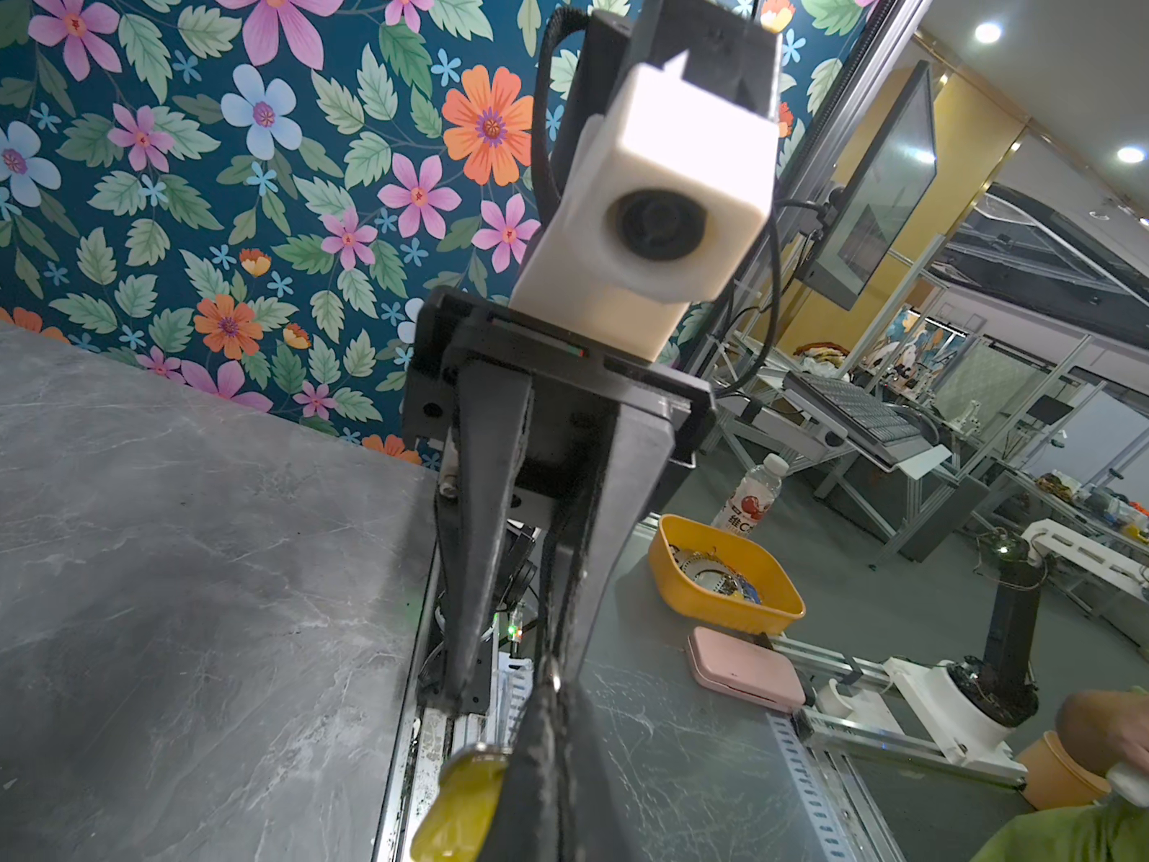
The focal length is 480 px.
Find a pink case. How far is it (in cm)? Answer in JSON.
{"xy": [736, 668], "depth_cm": 63.4}
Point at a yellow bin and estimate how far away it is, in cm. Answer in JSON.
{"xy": [765, 617], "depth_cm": 71.2}
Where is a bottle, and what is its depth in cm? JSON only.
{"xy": [741, 514], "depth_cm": 88.2}
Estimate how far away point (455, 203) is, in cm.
63.5
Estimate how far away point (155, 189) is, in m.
0.604
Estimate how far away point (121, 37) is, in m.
0.534
